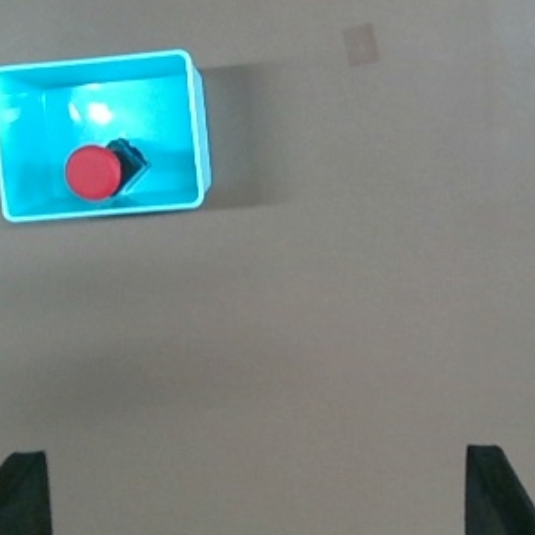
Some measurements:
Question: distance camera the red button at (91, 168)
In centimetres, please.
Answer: roughly 48.2 cm

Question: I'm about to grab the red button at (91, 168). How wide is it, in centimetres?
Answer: roughly 3.8 cm

